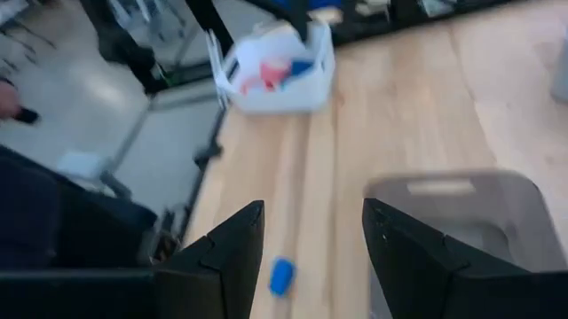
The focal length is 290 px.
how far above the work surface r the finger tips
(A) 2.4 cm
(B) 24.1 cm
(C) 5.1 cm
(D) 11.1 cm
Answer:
(B)
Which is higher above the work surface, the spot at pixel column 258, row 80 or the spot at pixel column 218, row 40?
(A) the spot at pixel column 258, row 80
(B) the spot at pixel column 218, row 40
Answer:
(B)
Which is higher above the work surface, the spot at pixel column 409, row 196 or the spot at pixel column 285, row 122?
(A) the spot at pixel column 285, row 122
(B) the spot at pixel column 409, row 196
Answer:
(B)
